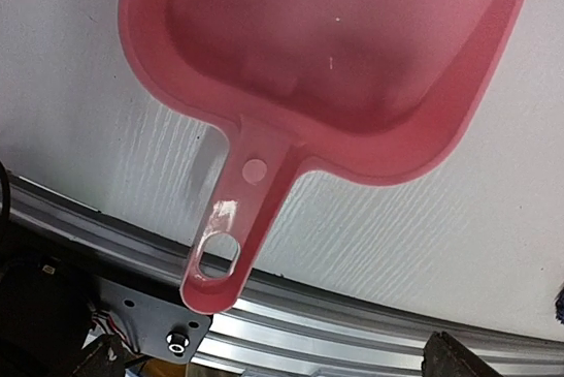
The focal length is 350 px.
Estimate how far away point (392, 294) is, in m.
0.21
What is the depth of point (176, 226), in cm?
18.4
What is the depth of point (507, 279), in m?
0.21
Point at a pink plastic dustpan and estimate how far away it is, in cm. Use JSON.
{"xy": [339, 56], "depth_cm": 13.8}
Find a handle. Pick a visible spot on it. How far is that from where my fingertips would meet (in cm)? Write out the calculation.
Where the fingertips would meet: pixel (272, 360), depth ≈ 9.3 cm
Handle: pixel (259, 171), depth ≈ 13.0 cm
Forward = object depth - fingertip depth = 13.0 - 9.3 = 3.7 cm
Right of the fingertips ≈ -0.5 cm
Down from the fingertips ≈ -5.5 cm
Total distance = sqrt(forward^2 + right^2 + down^2) = sqrt(3.7^2 + (-0.5)^2 + (-5.5)^2) = 6.6 cm
